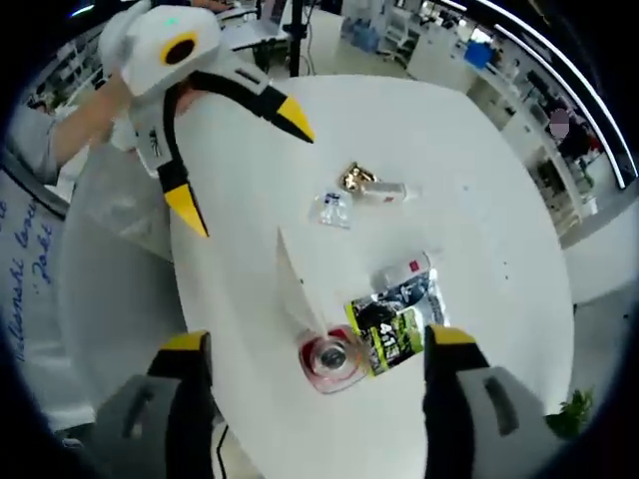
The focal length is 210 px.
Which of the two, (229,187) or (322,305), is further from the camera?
(229,187)

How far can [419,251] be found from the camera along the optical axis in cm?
31.4

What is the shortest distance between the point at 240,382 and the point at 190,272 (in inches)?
6.79

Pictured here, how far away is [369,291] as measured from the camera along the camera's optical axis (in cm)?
28.4

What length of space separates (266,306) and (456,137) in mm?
641

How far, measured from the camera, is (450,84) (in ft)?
5.136

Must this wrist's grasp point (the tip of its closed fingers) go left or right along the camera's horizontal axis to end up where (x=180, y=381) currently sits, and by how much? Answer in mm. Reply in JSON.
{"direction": "left", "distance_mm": 64}

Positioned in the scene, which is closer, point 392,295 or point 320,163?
point 392,295

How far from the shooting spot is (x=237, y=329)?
247 millimetres

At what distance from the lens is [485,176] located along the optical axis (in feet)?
1.369

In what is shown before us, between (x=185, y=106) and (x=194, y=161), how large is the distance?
0.724 ft

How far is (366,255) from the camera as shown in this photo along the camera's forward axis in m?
0.302

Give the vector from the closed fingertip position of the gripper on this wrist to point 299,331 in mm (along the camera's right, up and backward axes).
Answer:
(-35, -67, -128)

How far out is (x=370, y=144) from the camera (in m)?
0.389

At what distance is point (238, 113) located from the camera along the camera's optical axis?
39.3cm

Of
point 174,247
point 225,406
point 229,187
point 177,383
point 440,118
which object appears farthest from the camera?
point 440,118

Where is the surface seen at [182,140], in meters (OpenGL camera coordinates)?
(-0.297, 0.216, -0.354)

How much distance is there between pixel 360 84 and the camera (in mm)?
489

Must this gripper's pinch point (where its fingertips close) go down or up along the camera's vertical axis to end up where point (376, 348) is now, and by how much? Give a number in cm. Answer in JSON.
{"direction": "down", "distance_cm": 9.7}

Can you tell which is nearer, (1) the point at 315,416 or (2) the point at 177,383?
(2) the point at 177,383

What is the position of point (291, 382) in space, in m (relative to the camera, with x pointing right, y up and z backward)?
(-0.035, -0.191, -0.229)

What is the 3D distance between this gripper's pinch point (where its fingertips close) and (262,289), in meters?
0.167

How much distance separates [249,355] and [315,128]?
1.381ft

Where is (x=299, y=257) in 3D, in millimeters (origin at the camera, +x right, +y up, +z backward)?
(-26, -27, -292)

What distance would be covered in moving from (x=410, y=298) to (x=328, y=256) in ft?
0.455

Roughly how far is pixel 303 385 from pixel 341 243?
0.690 feet

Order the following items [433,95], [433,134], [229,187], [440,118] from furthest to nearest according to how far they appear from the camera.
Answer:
[433,95] > [440,118] > [433,134] > [229,187]
